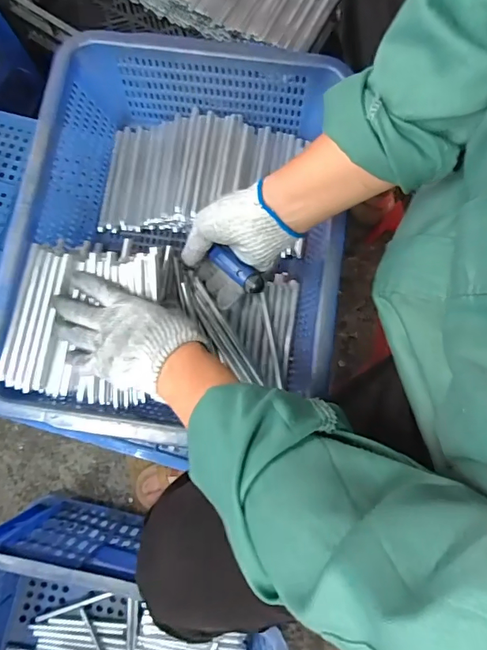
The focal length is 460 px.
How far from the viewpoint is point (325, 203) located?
1.212ft

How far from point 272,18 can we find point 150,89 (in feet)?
1.327

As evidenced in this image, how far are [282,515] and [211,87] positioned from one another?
19.75 inches

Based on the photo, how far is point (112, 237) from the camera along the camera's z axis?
1.990ft

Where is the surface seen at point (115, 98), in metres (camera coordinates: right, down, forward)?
(-0.169, -0.303, 0.587)

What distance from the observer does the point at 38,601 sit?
0.779 m

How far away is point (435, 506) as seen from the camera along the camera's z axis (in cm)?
20.1

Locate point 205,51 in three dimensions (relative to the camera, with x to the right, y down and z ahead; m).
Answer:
(-0.044, -0.317, 0.504)

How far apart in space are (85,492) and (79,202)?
50.2 cm

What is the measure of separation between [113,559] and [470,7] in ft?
2.266

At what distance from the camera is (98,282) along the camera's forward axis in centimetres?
45.8

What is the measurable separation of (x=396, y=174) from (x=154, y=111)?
15.72 inches

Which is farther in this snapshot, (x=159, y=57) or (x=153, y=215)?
(x=153, y=215)

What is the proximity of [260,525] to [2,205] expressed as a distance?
577 millimetres

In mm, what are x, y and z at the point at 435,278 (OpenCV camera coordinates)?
(159, -41, 373)

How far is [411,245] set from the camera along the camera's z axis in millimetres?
393

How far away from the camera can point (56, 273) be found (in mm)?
501

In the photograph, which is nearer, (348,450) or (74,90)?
(348,450)

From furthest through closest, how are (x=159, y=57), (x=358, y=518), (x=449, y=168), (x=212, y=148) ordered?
(x=212, y=148) > (x=159, y=57) > (x=449, y=168) > (x=358, y=518)

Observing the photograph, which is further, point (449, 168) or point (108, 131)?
point (108, 131)

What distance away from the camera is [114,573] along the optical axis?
566mm

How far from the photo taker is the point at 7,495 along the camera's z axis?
2.708 feet

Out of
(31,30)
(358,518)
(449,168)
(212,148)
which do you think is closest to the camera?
(358,518)
